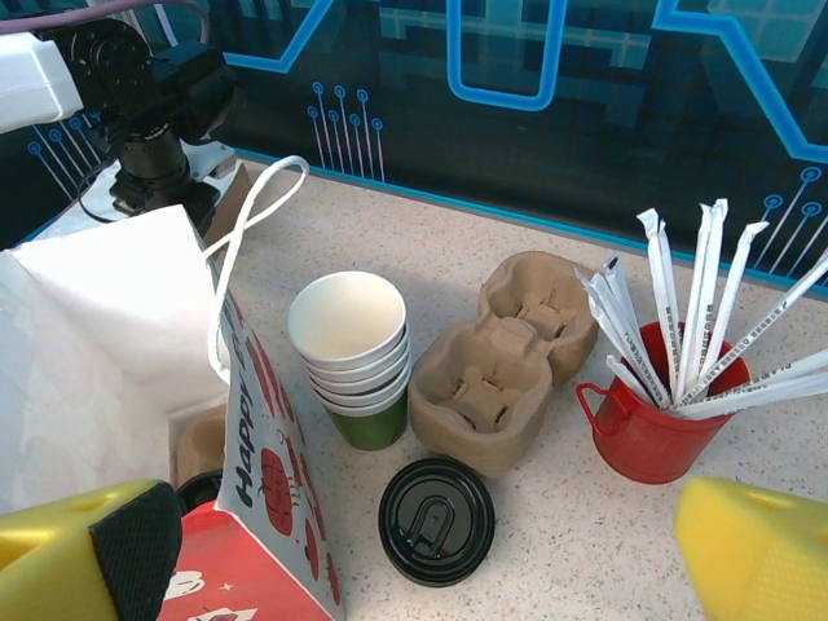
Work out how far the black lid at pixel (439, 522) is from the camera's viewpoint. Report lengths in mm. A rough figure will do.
397 mm

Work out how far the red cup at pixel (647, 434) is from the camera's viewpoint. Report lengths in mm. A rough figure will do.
392 mm

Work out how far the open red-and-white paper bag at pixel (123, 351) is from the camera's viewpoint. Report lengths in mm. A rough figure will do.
386 mm

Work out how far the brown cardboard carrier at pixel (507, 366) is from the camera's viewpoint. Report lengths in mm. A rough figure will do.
435 mm

